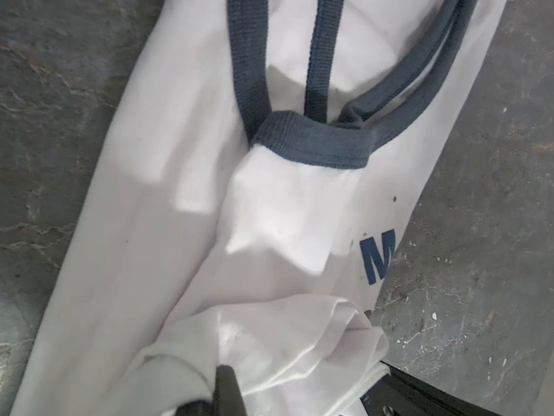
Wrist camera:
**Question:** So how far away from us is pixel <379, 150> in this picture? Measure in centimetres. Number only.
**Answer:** 20.3

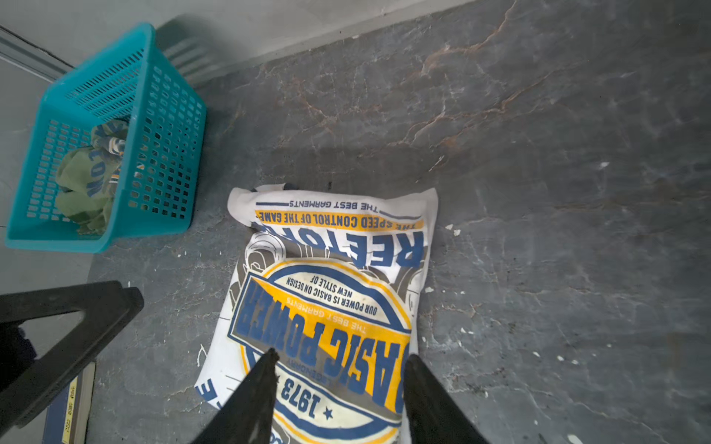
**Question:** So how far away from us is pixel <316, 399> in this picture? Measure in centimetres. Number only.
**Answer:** 20.7

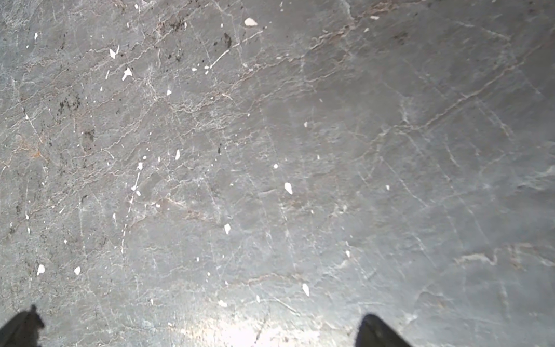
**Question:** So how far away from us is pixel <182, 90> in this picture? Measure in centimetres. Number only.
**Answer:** 24.5

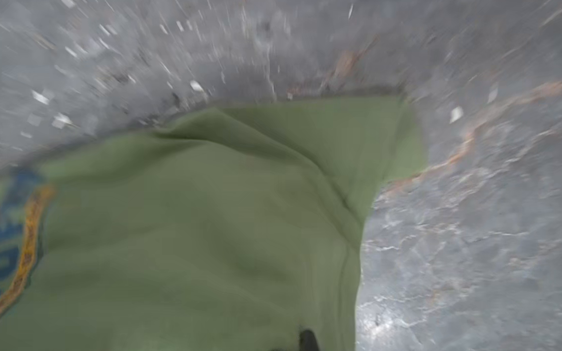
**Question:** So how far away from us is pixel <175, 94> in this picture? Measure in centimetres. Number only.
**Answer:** 26.6

